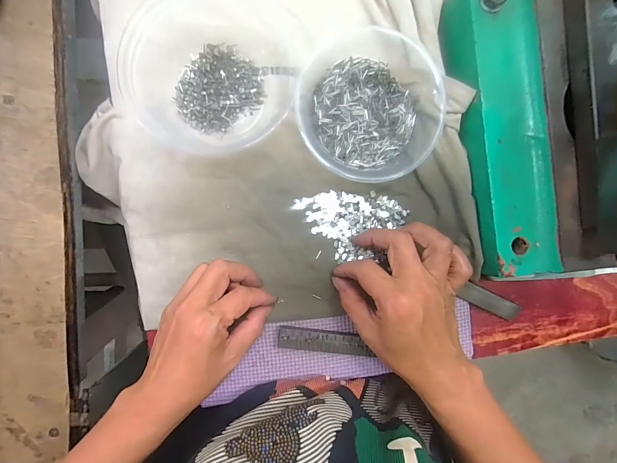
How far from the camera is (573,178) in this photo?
0.848ft

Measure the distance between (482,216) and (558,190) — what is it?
58 mm

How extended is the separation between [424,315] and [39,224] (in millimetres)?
310

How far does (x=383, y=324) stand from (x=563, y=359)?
128.1 centimetres

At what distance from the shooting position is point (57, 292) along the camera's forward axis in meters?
0.260

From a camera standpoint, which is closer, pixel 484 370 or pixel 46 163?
pixel 46 163

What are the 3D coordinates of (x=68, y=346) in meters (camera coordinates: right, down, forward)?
(-0.199, 0.095, 0.267)

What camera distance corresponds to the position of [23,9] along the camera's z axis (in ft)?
0.838

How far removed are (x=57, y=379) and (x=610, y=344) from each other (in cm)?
134.2

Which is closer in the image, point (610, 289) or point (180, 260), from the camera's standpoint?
point (180, 260)

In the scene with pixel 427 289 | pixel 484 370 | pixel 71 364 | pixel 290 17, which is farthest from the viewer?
pixel 484 370

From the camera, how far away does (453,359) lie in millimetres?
246

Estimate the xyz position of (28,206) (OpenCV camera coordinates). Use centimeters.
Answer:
(-22.5, -2.0, 25.8)

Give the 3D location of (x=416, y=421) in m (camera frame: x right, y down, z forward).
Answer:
(0.097, 0.170, 0.288)

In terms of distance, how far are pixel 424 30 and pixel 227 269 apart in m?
0.277

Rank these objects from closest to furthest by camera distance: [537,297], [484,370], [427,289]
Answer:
[427,289] < [537,297] < [484,370]

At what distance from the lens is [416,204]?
1.002 feet

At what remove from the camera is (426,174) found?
0.301 m

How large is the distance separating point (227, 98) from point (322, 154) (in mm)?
105

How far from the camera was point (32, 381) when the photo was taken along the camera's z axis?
262 millimetres

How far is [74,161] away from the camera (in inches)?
12.16

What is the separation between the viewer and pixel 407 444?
23.3 cm

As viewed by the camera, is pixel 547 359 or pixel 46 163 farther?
pixel 547 359
